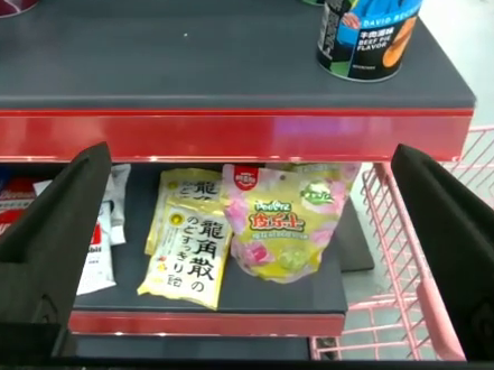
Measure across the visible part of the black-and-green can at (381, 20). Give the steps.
True size: about 6.0 cm
Edges: (324, 9), (412, 27)
Size in the image = sqrt((412 - 324)^2 + (27 - 9)^2) = 90 px
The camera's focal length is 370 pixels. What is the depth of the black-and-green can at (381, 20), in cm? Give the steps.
Distance from the camera = focal length * true size / size in the image = 370 * 6.0 / 90 = 24.7 cm
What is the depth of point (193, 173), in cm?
73.8
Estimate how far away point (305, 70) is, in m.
0.292
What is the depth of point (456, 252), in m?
0.089
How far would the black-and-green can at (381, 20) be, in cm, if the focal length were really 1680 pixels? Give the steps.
Distance from the camera = focal length * true size / size in the image = 1680 * 6.0 / 90 = 112.0 cm
